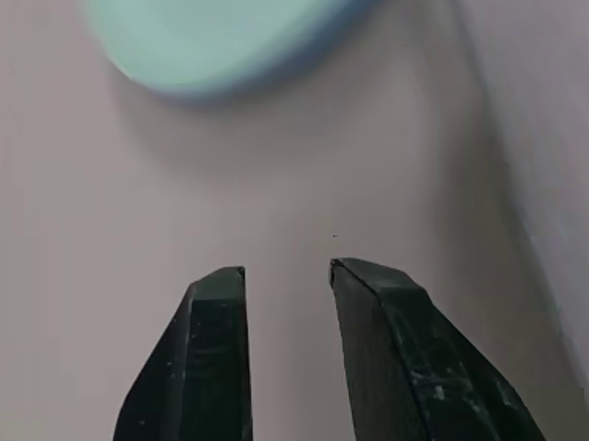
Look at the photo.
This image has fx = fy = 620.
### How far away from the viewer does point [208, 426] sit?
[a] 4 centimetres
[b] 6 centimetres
b

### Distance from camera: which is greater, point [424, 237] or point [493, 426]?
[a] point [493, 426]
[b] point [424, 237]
b

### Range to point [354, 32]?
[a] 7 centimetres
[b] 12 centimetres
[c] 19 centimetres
c

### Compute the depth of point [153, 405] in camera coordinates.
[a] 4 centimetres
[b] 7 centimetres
b

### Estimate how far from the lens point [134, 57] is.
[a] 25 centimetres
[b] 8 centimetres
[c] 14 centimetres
a

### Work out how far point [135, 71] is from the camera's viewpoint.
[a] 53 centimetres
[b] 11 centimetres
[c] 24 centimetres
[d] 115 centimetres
c

